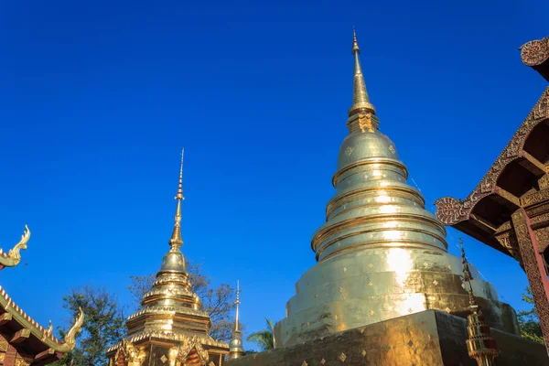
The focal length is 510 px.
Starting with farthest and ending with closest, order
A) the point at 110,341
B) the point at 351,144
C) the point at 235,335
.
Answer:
the point at 110,341 → the point at 235,335 → the point at 351,144

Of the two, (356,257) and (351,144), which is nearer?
(356,257)

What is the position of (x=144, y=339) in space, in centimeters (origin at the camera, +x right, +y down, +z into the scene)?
(-306, 366, 1197)

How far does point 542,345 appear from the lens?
8422mm

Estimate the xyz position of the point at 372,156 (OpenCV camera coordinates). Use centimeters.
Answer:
(227, -62, 1176)

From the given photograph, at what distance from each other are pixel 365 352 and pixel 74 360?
52.7ft

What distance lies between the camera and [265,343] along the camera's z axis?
78.5 ft

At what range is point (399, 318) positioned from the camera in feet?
23.7

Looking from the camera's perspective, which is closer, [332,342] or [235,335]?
[332,342]

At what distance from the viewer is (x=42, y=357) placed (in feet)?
36.4

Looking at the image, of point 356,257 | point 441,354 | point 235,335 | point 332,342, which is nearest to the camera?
point 441,354

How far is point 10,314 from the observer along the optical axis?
408 inches

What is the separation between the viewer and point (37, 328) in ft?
35.3

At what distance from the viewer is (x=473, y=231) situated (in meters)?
5.51

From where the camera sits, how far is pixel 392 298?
8492mm

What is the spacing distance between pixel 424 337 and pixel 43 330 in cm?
809

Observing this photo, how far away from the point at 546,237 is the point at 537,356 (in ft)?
14.2

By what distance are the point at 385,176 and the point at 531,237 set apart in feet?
21.0

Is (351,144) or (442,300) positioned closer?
(442,300)

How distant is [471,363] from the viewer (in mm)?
6824

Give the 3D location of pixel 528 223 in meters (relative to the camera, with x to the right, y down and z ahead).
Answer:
(2.52, 0.40, 5.07)

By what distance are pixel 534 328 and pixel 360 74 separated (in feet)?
43.2

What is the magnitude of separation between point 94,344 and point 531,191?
19.5m
